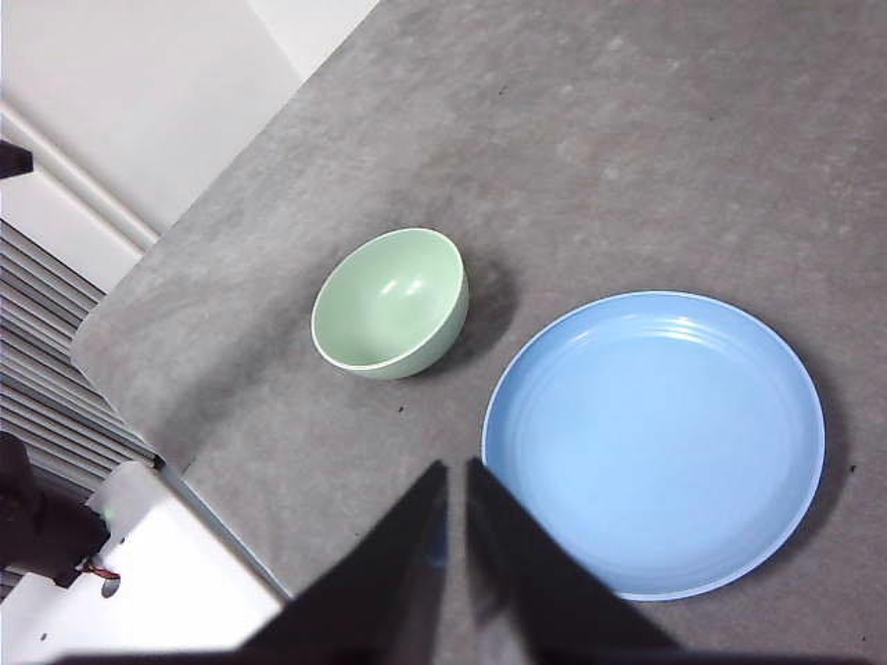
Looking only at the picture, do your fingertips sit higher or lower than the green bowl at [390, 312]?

Lower.

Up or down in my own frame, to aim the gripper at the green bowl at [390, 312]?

Down.

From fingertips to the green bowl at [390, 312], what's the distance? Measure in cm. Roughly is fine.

43 cm.

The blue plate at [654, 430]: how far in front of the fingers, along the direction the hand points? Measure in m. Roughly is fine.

0.24 m.

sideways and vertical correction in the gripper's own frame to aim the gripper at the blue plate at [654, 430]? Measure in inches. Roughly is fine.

Right: 5 in, down: 5 in.

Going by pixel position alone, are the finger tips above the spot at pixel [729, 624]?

Yes.

